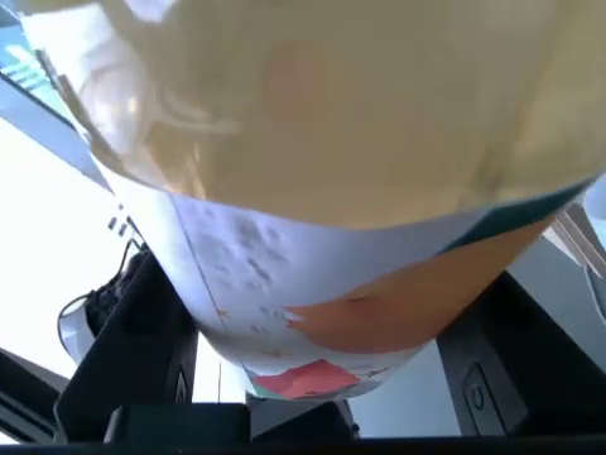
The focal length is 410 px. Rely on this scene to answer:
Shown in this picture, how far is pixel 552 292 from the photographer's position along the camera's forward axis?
1.30 meters

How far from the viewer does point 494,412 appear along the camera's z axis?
80mm

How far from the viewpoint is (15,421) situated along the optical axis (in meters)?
0.33

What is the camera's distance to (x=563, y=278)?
4.278 ft

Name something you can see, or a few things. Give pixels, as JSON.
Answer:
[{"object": "bottle", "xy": [375, 190]}]

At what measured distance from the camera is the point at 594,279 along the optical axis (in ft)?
3.89
